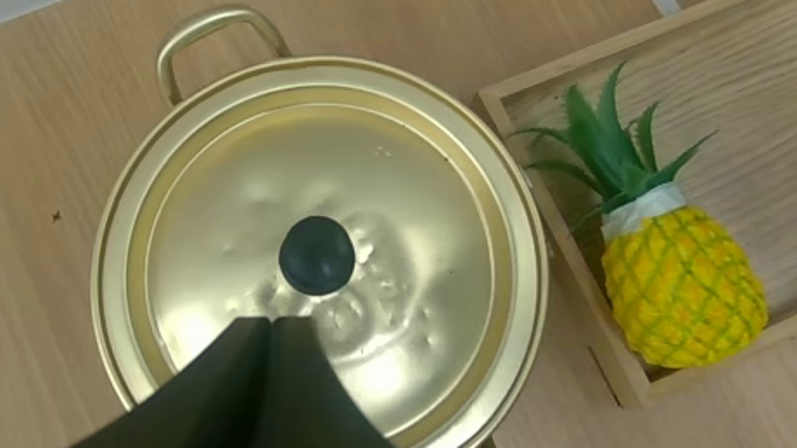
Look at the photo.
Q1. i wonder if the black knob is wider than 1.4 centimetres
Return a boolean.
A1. true

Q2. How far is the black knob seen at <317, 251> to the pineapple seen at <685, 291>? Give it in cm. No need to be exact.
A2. 15 centimetres

